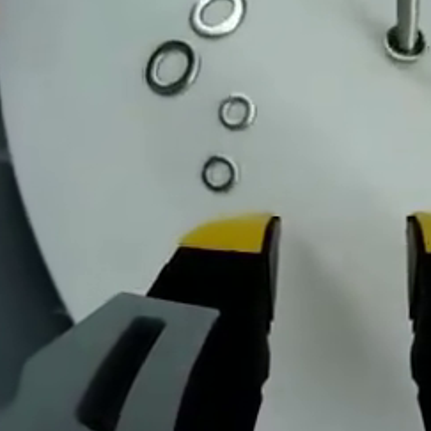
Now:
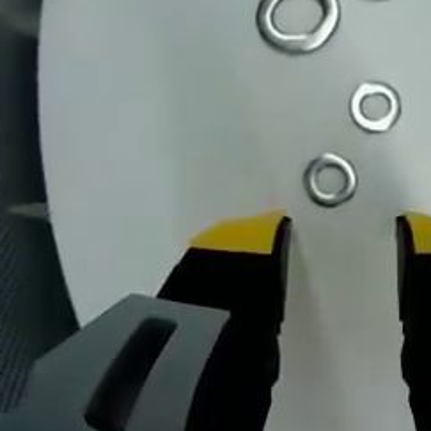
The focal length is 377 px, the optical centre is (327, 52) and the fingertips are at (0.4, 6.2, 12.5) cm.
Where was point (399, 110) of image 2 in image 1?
[256, 109]
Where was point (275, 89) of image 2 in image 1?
[167, 123]
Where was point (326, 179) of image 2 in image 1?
[217, 172]
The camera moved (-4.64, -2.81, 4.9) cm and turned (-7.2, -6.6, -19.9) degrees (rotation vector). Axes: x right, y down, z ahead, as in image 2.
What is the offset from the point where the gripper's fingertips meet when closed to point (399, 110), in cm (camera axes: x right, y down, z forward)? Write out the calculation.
Same point in image 1: (256, 109)
Lens distortion: small
Without the rotation = (256, 109) rotated by (7.2, 6.6, 19.9) degrees = (293, 42)
Disparity in x = 293 − 399 = -106 px
Pixels from centre = 293 − 327 = -34 px
Depth = (focal length × move right − pixels from centre × move ahead) / disparity = (377 × (-4.64) − (-34) × 4.9) / (-106) = (-1749.28 − (-166.6)) / (-106) = -1582.68 / (-106) = 14.9 cm
Right of the camera = (x − centre x) × depth / focal length = (399 − 327) × 14.9 / 377 = 2.8 cm
Down from the camera = (y − centre y) × depth / focal length = (110 − 52) × 14.9 / 377 = 2.3 cm
Offset = (right, down, depth) − fingertips = (2.8, 2.3, 14.9) − (0.4, 6.2, 12.5) = (2.4, -3.9, 2.4) cm
Between the fingers? no
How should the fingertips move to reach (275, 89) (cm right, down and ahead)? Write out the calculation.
Same point in image 1: (167, 123)
Lens distortion: too large to triangulate
Depth ≈ 14.9 cm
Right of the camera = (x − centre x) × depth / focal length = (275 − 327) × 14.9 / 377 = -2.1 cm
Down from the camera = (y − centre y) × depth / focal length = (89 − 52) × 14.9 / 377 = 1.5 cm
Offset = (right, down, depth) − fingertips = (-2.1, 1.5, 14.9) − (0.4, 6.2, 12.5) = (-2.5, -4.7, 2.4) cm
Between the fingers? no
